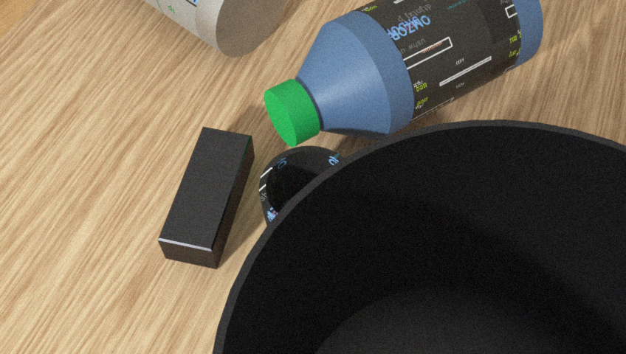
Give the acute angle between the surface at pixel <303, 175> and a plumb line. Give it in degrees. 4
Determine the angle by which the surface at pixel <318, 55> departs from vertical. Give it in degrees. 49
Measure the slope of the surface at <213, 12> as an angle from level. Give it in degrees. 60
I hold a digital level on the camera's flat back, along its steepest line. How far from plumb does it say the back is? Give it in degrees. 57
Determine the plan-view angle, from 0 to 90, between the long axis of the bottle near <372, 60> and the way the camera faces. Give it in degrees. 57
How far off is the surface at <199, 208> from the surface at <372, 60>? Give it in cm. 10
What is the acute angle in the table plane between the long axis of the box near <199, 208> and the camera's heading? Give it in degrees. 13
